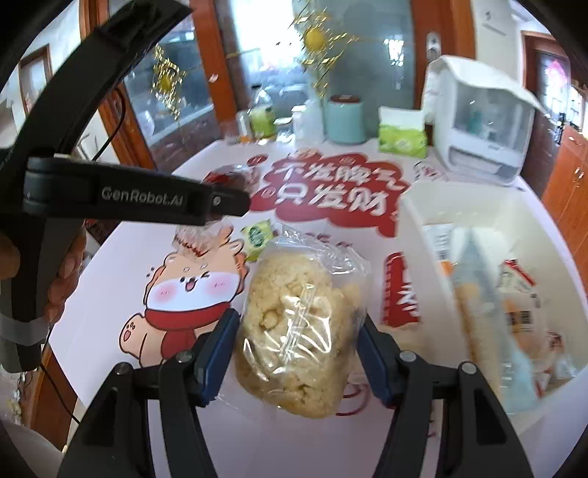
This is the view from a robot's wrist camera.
| true distance the spot at pixel (x=419, y=252) to the spot at pixel (x=429, y=269) (inches) | 1.3 |
| the spot at pixel (x=444, y=162) → the spot at pixel (x=337, y=351) length (inches) | 21.7 |
| sensor-to-spot at pixel (x=337, y=351) distance (inches) | 3.6 |
| lens-to-spot at pixel (x=437, y=160) distance (inches) | 18.4 |
| range to the spot at pixel (x=333, y=157) (inches) | 19.9 |
